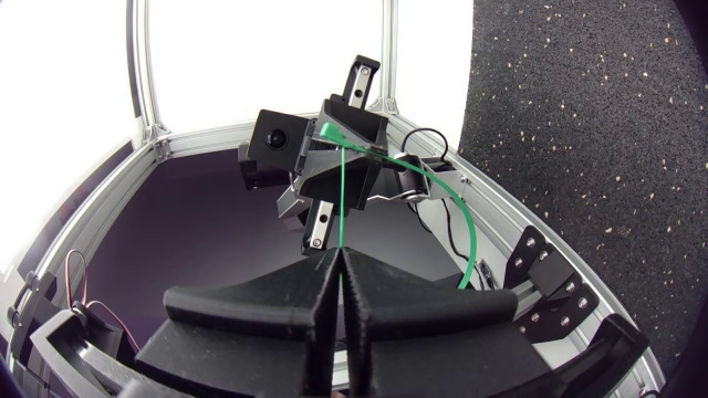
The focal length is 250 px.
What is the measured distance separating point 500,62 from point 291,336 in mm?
429

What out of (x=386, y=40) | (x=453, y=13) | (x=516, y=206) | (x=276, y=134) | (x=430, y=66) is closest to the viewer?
(x=276, y=134)

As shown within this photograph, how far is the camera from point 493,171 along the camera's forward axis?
0.370m

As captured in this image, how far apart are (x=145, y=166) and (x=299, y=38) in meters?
0.577

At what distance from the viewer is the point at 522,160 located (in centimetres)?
30.3

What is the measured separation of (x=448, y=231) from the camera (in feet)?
1.787

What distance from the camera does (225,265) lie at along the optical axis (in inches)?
26.45

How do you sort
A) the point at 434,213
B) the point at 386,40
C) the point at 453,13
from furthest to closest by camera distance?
the point at 386,40
the point at 434,213
the point at 453,13

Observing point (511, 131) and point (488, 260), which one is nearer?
point (511, 131)

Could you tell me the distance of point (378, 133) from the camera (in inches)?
6.61

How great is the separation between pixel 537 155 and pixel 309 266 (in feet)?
1.154

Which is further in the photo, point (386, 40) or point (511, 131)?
point (386, 40)

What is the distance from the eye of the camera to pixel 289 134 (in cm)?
19.7

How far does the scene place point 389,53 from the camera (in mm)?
670

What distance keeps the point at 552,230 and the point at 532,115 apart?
0.162 meters

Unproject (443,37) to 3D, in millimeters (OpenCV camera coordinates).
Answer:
(214, -323, 443)

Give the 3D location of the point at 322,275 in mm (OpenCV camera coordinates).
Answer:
(-6, 25, 67)

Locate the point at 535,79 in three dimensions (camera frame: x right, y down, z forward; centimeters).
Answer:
(26.4, -14.8, 24.6)

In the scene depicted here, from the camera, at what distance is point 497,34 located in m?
0.289

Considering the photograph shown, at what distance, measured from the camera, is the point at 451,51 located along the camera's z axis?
429 millimetres

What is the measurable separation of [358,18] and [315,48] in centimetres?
16.3

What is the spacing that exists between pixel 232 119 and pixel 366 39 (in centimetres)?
47.6

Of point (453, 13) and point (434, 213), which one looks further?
point (434, 213)
